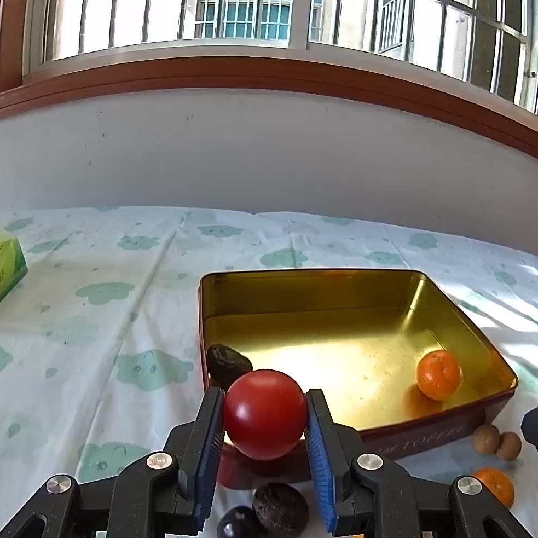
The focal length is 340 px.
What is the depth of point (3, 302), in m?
0.308
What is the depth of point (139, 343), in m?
0.283
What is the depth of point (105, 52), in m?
0.575
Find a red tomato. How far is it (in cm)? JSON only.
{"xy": [265, 404], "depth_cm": 10.3}
